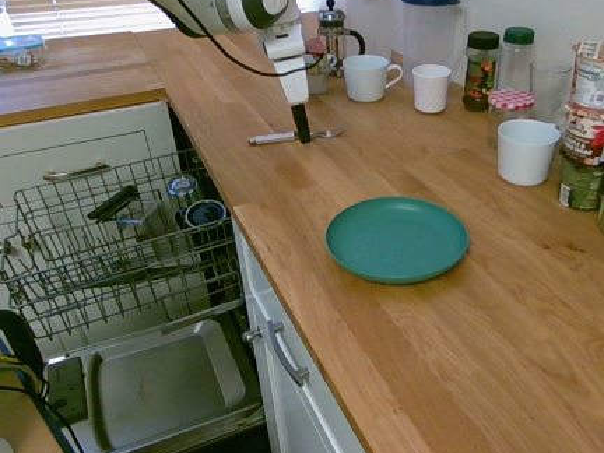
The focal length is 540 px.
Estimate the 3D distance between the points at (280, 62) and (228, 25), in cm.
10.1
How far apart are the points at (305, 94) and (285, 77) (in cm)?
4.3
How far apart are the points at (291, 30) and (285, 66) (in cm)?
7.1
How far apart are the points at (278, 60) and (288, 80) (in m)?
0.036
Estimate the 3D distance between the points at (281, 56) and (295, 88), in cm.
5.6
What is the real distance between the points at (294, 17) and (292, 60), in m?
0.080
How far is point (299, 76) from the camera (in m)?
0.899
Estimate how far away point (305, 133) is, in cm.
100.3
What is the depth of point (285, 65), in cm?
89.2
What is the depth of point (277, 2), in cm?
83.9
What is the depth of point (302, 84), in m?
0.906
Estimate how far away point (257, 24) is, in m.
0.823
